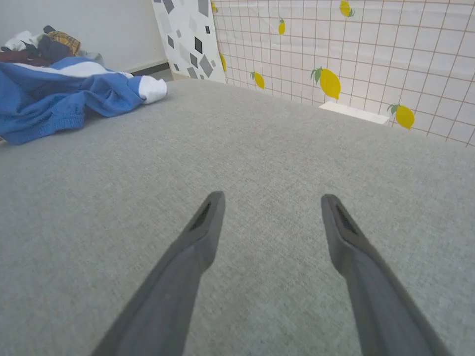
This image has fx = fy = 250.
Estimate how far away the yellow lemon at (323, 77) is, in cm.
88.2
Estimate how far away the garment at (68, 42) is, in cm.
103.2
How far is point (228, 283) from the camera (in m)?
0.129
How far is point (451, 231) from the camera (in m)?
0.146
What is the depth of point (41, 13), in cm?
129.0
